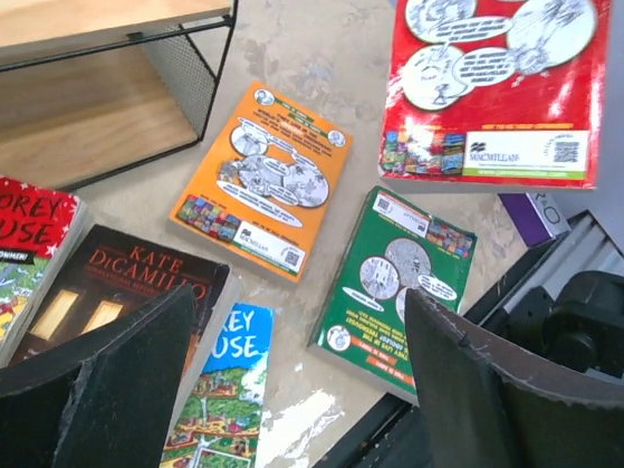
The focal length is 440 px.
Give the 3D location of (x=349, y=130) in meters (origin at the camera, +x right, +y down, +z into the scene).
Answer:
(0.047, -0.129, 0.536)

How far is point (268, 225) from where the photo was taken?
0.414 metres

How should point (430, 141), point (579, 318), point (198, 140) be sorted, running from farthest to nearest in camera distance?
point (198, 140)
point (579, 318)
point (430, 141)

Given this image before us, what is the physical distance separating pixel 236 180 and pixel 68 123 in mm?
154

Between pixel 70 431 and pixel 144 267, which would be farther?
pixel 144 267

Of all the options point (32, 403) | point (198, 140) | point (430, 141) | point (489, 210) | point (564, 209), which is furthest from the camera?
point (564, 209)

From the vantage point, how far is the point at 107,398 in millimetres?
90

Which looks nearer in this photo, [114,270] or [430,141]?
[430,141]

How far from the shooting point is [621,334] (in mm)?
348

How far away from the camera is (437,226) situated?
19.22 inches

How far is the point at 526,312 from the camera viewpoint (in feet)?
1.694

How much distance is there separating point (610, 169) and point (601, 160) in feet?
0.056

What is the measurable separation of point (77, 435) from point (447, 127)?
0.866 feet

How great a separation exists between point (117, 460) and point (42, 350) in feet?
0.837

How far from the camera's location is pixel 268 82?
0.516 meters

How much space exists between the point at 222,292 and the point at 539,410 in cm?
27.3

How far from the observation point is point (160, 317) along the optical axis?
118 mm

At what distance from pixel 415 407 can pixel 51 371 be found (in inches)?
15.66

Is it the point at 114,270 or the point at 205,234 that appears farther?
the point at 205,234

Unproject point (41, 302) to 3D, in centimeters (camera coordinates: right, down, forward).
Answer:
(-19.6, 4.9, 31.7)

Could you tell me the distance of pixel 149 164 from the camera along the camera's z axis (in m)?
0.416

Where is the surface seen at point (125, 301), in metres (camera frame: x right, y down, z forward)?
(-0.136, 0.049, 0.320)

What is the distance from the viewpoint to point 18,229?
310 mm
